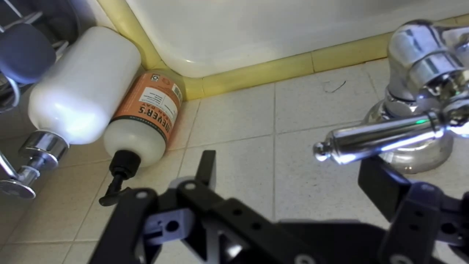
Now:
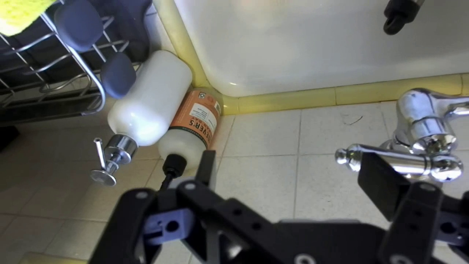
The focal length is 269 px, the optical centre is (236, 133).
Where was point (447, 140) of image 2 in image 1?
[465, 77]
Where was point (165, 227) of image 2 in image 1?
on the gripper
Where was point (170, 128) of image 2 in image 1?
[114, 119]
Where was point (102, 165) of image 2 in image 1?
[10, 174]
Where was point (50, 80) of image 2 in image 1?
out of view
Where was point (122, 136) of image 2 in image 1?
[44, 133]
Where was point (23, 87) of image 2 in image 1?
out of view
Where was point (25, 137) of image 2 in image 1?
out of view
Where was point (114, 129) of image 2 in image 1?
[37, 125]
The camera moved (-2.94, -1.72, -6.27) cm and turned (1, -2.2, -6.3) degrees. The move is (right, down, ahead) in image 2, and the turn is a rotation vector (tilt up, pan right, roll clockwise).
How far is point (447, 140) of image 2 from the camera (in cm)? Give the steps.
Same point in image 1: (465, 77)
Lens distortion: small
Without the rotation = (465, 77) rotated by (-1, 2.2, 6.3) degrees = (487, 107)
Parallax in x = 487 - 447 = 40 px
Pixels from centre = 487 - 236 = 251 px
Depth = (focal length * move right - pixels from centre * move ahead) / parallax = (269 * (-2.94) - 251 * (-6.27)) / 40 = (-790.86 - (-1573.77)) / 40 = 782.91 / 40 = 19.6 cm
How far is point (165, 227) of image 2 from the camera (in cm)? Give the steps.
Same point in image 1: it moves with the camera, so can't triangulate
Estimated depth ≈ 11.3 cm
